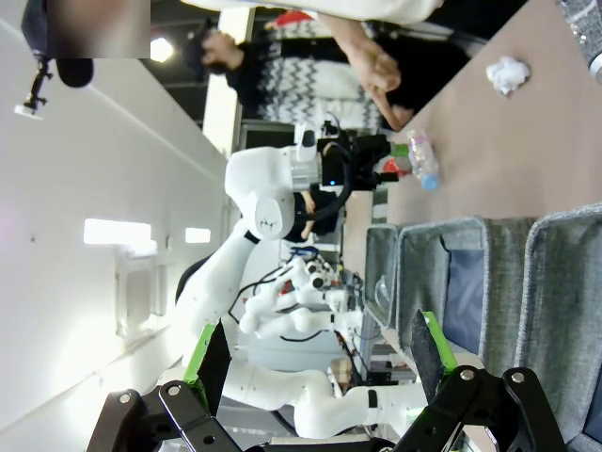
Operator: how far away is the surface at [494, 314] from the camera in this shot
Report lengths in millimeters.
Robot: It's 310 mm away.
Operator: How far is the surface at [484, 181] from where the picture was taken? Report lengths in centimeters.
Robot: The depth is 46.1 cm.
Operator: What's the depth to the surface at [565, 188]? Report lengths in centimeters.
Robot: It's about 27.9 cm away.
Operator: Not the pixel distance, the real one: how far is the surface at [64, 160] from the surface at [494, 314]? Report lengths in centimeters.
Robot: My estimate is 228.9 cm.
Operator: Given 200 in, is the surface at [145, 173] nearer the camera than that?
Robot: Yes.
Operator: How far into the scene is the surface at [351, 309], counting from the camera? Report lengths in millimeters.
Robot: 2222 mm from the camera.
